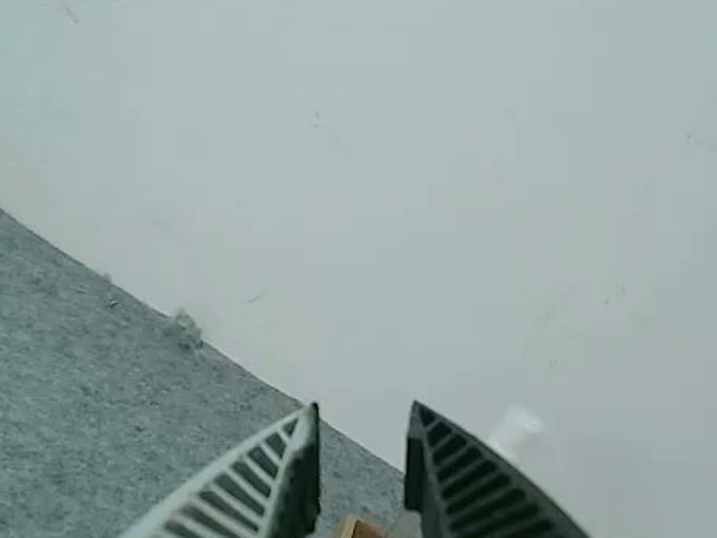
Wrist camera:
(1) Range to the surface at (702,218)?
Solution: About 39.7 cm from the camera.
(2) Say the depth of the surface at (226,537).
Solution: Estimated at 9.4 cm.
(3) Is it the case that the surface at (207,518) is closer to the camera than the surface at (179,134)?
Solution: yep
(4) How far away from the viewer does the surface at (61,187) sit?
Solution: 46.1 cm, roughly.
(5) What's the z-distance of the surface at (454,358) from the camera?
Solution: Maybe 46.4 cm.
